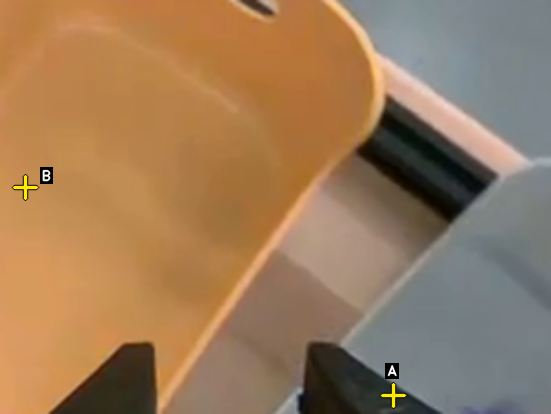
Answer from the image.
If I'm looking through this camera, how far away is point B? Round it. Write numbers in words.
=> thirty centimetres
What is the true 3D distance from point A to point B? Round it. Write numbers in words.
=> twenty-four centimetres
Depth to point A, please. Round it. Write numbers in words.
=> nine centimetres
